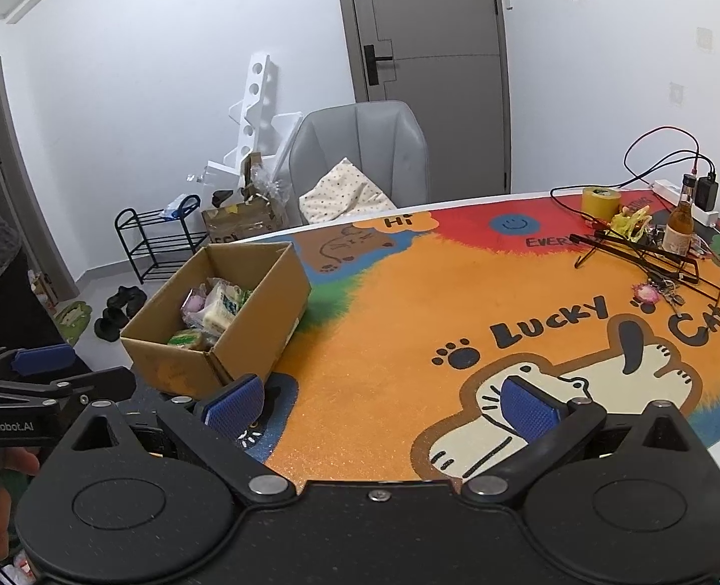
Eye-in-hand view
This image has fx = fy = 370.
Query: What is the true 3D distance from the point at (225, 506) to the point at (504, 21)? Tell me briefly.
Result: Around 2.3 meters.
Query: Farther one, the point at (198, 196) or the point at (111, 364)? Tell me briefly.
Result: The point at (198, 196), I'd say.
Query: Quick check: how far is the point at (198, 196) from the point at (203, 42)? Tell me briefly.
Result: I'd say 0.9 meters.
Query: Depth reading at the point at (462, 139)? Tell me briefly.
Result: 2.0 meters from the camera.
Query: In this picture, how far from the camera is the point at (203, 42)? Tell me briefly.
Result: It's about 1.6 meters away.
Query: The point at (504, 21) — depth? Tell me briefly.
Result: Approximately 1.6 meters.
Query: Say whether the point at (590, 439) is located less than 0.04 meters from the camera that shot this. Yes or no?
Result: no
